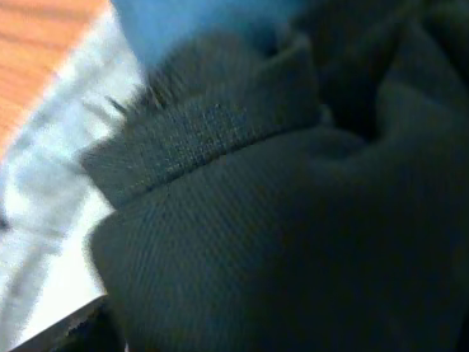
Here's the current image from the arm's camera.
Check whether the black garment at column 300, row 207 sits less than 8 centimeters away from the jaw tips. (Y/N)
Y
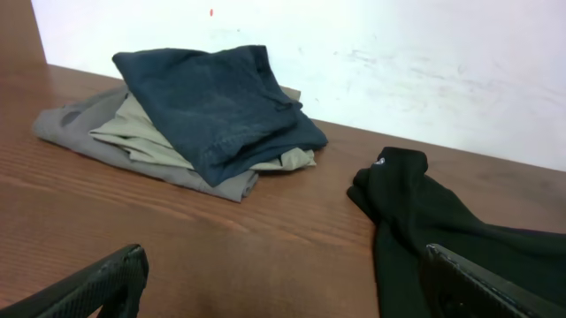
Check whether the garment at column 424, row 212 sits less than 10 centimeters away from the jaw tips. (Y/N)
N
